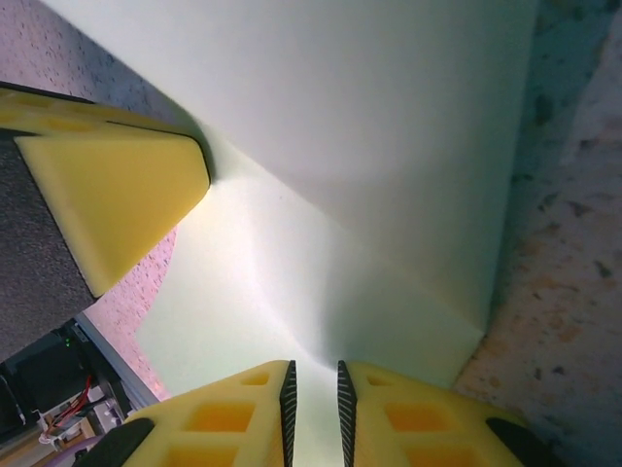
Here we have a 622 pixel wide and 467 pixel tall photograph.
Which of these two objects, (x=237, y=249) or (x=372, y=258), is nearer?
(x=372, y=258)

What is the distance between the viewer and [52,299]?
0.078 m

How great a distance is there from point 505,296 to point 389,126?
0.032 metres

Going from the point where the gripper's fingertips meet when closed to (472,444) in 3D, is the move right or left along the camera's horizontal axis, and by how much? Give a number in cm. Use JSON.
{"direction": "right", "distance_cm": 2.2}

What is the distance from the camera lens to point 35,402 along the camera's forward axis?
391 millimetres

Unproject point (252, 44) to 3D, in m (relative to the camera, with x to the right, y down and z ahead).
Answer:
(-0.012, -0.038, 0.074)

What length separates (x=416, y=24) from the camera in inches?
2.01

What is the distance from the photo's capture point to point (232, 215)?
0.338 feet

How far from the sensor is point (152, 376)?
26.2 centimetres

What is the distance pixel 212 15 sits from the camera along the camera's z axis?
0.078 m

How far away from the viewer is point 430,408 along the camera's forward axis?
68 mm

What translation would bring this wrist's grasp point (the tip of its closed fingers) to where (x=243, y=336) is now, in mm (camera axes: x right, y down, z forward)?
(-25, -1, 36)

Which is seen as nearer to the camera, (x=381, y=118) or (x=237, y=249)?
(x=381, y=118)

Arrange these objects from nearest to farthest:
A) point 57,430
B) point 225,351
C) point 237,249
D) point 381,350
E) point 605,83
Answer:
point 605,83 < point 381,350 < point 237,249 < point 225,351 < point 57,430

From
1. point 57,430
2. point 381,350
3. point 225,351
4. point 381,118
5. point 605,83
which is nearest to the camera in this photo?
point 605,83

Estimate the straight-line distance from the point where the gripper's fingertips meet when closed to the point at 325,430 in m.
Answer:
0.030

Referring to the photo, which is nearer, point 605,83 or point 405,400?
point 605,83

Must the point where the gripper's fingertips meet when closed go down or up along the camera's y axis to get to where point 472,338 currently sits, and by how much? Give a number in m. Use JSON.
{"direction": "up", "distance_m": 0.018}

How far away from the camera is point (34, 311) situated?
77mm

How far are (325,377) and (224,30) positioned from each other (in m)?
0.087

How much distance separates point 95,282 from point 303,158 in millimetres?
51

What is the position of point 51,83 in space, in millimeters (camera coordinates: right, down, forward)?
(-119, -71, 172)

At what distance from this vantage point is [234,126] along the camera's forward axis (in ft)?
0.288

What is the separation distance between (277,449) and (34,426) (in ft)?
1.514

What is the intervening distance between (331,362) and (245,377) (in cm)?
2.7

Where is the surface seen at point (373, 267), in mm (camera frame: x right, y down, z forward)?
(12, 6, 75)
